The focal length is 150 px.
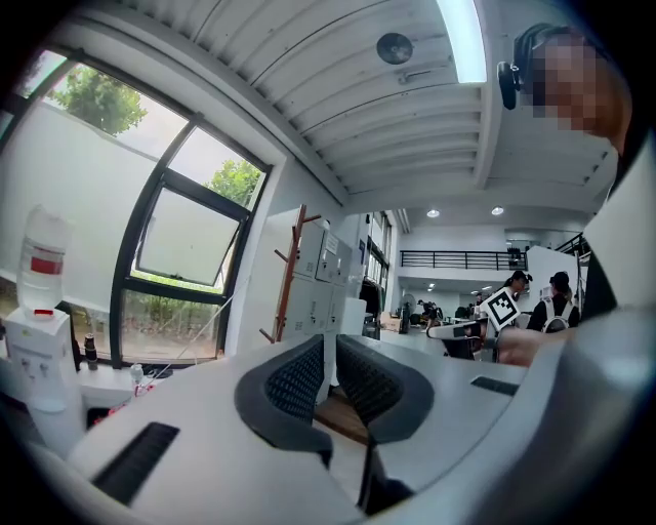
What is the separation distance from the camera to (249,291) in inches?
46.63

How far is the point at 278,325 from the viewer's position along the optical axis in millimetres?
696

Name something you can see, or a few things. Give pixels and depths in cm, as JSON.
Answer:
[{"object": "coat stand", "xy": [287, 272], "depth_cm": 74.2}]

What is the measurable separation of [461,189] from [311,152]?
2020 millimetres

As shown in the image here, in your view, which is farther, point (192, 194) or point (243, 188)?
point (243, 188)

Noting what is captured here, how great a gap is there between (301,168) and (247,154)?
0.674 m

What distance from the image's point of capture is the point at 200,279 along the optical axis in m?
1.320

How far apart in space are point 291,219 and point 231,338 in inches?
47.00

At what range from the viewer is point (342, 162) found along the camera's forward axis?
1.939m

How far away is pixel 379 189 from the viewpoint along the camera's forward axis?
232.6 cm

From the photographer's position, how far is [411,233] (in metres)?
7.289

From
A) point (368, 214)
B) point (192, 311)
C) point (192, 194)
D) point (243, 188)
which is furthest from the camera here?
point (368, 214)

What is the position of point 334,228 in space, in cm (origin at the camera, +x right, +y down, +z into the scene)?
(9.6, -53.0, 241.6)

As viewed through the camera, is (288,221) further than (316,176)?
No

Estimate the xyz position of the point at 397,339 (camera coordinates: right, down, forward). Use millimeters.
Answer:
(1910, 2192, 3836)

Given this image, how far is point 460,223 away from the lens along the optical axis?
596.4 centimetres

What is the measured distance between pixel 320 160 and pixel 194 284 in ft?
6.957

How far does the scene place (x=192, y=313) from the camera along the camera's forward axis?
3.721ft
